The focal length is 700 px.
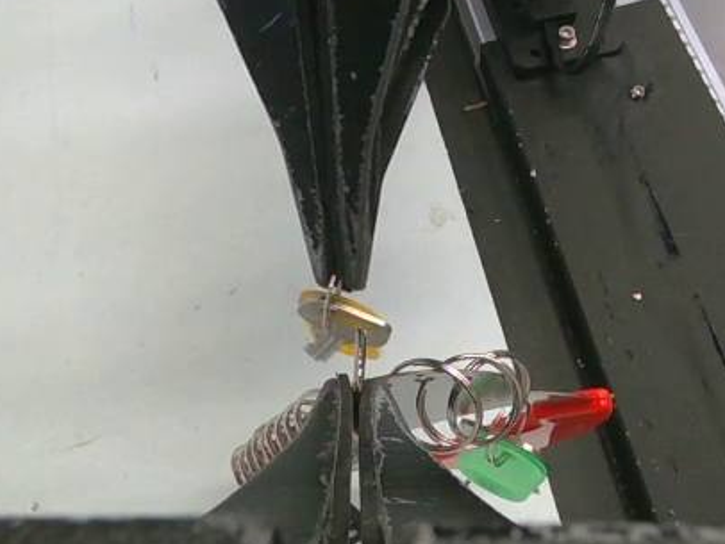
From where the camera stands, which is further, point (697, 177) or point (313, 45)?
point (697, 177)

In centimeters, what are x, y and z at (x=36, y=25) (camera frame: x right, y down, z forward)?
(-21.6, -16.3, 46.8)

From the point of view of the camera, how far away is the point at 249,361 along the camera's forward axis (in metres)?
0.36

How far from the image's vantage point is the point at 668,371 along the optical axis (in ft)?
1.13

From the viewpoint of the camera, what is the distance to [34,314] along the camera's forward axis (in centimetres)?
37.9

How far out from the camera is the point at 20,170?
1.377 ft

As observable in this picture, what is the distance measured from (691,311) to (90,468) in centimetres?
31.5

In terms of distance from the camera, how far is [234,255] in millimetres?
386

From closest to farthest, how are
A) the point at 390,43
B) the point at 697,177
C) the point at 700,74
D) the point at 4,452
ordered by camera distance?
the point at 390,43 → the point at 4,452 → the point at 697,177 → the point at 700,74

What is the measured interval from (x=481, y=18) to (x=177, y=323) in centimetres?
26.7

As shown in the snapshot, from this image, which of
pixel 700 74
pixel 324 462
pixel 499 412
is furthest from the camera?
pixel 700 74

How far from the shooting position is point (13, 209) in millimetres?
408

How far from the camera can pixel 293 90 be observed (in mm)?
140

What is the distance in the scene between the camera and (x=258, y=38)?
0.443 feet

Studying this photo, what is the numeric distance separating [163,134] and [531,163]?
0.716 ft

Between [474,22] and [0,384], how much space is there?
13.74 inches

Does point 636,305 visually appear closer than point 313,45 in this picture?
No

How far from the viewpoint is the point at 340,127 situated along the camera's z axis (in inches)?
5.57

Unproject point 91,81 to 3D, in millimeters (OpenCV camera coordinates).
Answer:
(-171, -121, 445)

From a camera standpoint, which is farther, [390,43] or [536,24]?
[536,24]

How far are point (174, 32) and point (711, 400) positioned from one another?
0.39 meters

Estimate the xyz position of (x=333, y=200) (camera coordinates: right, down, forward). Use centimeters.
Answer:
(-0.6, -1.5, 15.1)

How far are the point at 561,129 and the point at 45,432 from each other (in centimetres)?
32.7
